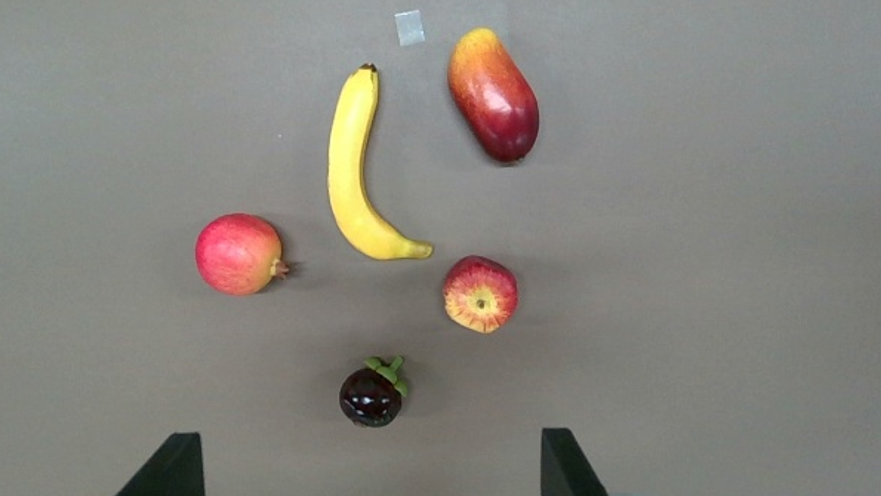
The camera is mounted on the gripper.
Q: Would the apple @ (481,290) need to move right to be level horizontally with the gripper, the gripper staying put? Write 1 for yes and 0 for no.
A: 0
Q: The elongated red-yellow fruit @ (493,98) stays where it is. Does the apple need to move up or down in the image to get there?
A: up
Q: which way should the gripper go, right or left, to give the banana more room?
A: right
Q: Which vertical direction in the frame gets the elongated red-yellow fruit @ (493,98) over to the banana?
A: down
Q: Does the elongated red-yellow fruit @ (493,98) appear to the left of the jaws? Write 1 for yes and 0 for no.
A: 0
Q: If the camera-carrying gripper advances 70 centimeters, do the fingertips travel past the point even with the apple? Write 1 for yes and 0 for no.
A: 1
